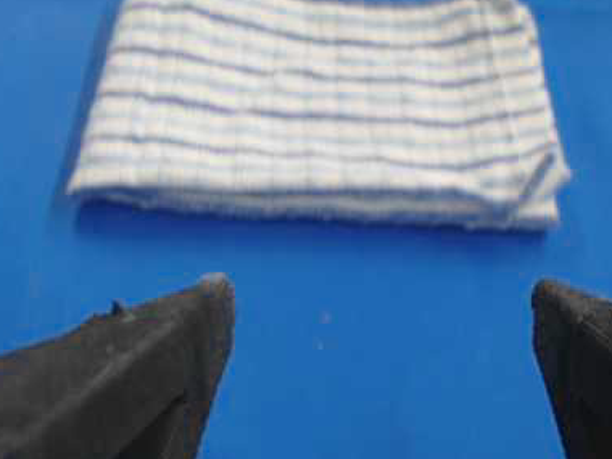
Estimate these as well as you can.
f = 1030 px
Prompt: Give the 3D distance separating the surface at 49,377 and the towel located at 318,103. (in inches)
Response: Roughly 12.7 in.

